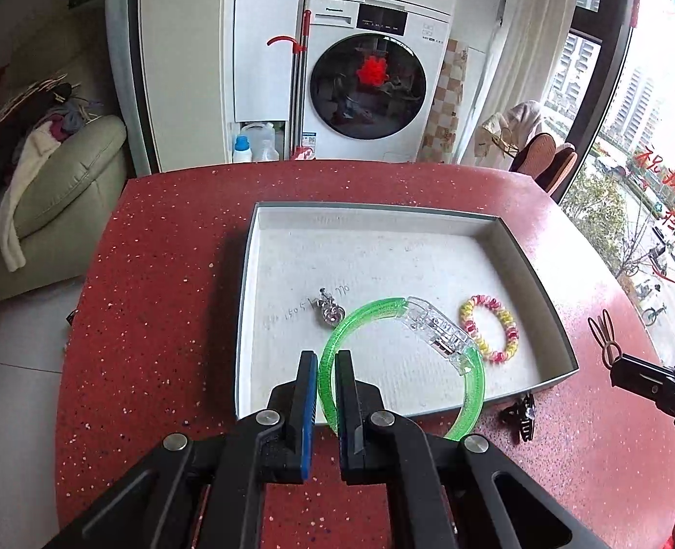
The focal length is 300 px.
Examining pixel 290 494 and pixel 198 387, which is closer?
pixel 290 494

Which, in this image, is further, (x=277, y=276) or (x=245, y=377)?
(x=277, y=276)

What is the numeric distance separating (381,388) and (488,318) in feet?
0.44

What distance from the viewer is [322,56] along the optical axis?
0.93 meters

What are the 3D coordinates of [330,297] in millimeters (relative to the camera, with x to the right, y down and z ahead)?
(-6, 19, 253)

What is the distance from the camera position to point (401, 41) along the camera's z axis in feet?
2.96

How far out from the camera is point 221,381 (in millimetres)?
201

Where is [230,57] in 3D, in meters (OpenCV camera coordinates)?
(-0.377, -0.789, 0.826)

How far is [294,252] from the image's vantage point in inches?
11.44

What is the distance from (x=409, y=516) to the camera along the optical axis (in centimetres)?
4.3

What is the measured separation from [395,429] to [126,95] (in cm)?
109.7

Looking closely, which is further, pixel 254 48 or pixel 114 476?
pixel 254 48

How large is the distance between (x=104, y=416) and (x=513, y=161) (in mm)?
1208

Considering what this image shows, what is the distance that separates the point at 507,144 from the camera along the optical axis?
90.2 centimetres

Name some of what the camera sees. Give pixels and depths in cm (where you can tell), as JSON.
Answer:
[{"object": "shallow white rectangular tray", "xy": [372, 215], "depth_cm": 31.3}, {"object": "clear clasp", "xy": [439, 329]}]

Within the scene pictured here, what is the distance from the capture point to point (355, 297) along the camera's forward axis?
0.860ft

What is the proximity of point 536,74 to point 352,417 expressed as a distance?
137.0cm

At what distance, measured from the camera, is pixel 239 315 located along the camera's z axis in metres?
0.20
